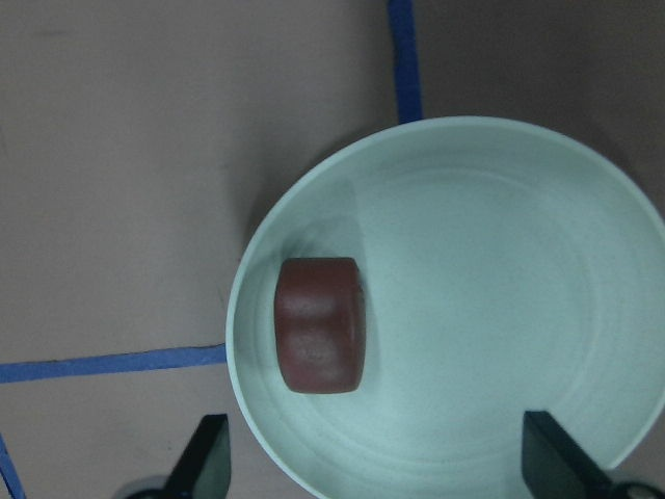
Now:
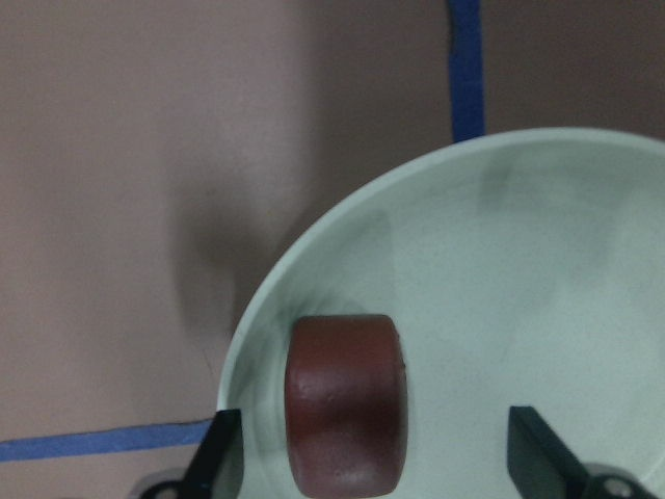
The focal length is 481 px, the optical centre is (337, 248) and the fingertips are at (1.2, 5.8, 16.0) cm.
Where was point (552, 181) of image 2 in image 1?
[473, 158]
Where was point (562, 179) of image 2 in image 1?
[481, 157]
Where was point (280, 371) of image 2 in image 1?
[272, 300]
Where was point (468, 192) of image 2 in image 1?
[410, 166]
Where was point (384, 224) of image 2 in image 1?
[349, 189]
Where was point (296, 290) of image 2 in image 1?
[284, 239]
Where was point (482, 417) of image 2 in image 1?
[432, 345]
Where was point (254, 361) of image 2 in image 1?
[253, 291]
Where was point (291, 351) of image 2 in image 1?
[278, 283]
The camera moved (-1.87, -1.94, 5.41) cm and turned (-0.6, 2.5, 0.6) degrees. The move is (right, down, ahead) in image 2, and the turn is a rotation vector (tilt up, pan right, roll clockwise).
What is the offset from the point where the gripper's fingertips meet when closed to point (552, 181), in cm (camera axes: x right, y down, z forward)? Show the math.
Match in image 1: (473, 158)
Lens distortion: small
With the camera's turn undone = (473, 158) rotated by (0.6, -2.5, -0.6) degrees = (450, 153)
Parallax in x = 450 - 552 = -102 px
Pixels from centre = 450 - 337 = 113 px
Depth = (focal length × move right - pixels from centre × move ahead) / parallax = (481 × (-1.87) - 113 × 5.41) / (-102) = (-899.47 - 611.33) / (-102) = -1510.8 / (-102) = 14.8 cm
Right of the camera = (x - centre x) × depth / focal length = (552 - 337) × 14.8 / 481 = 6.6 cm
Down from the camera = (y - centre y) × depth / focal length = (181 - 248) × 14.8 / 481 = -2.1 cm
From the fingertips = (right, down, depth) - fingertips = (6.6, -2.1, 14.8) - (1.2, 5.8, 16.0) = (5.4, -7.9, -1.2) cm
Is that point where the fingertips would close? no
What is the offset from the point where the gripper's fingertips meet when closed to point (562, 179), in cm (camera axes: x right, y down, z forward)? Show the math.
Match in image 1: (481, 157)
Lens distortion: small
With the camera's turn undone = (481, 157) rotated by (0.6, -2.5, -0.6) degrees = (458, 152)
Parallax in x = 458 - 562 = -104 px
Pixels from centre = 458 - 337 = 121 px
Depth = (focal length × move right - pixels from centre × move ahead) / parallax = (481 × (-1.87) - 121 × 5.41) / (-104) = (-899.47 - 654.61) / (-104) = -1554.08 / (-104) = 14.9 cm
Right of the camera = (x - centre x) × depth / focal length = (562 - 337) × 14.9 / 481 = 7.0 cm
Down from the camera = (y - centre y) × depth / focal length = (179 - 248) × 14.9 / 481 = -2.1 cm
From the fingertips = (right, down, depth) - fingertips = (7.0, -2.1, 14.9) - (1.2, 5.8, 16.0) = (5.8, -7.9, -1.1) cm
Is that point where the fingertips would close? no
